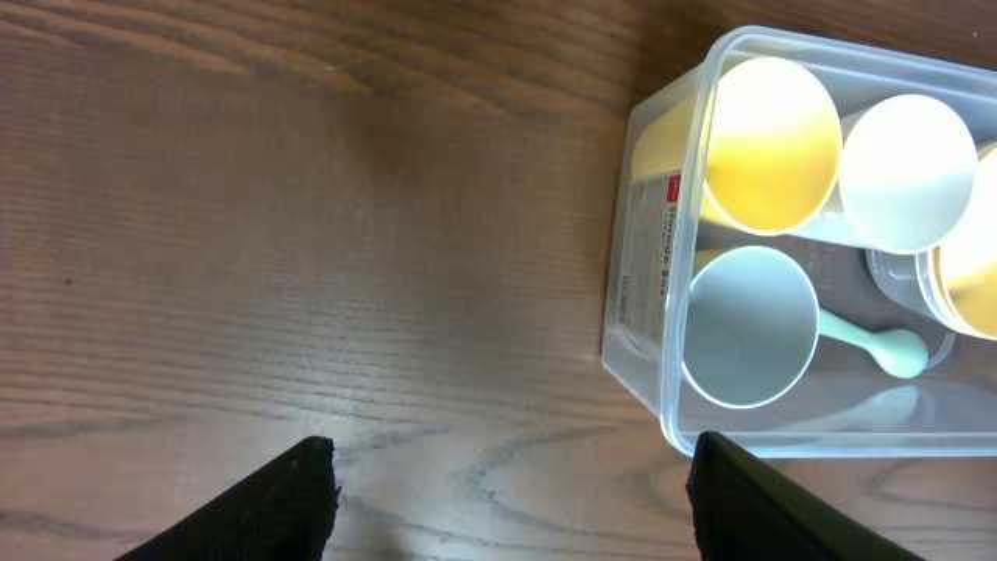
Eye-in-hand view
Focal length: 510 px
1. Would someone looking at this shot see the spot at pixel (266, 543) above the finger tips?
no
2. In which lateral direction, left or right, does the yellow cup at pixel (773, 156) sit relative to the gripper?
right
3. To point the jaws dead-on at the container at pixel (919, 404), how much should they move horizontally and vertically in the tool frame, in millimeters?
right: 290 mm / down: 155 mm
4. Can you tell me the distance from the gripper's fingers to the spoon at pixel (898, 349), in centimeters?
37.9 cm
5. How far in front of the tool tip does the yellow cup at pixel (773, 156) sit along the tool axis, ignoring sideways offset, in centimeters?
18.6 cm
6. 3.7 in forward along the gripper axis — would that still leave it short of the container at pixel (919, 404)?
yes
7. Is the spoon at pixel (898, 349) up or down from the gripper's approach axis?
down
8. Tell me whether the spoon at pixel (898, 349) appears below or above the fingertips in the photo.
above
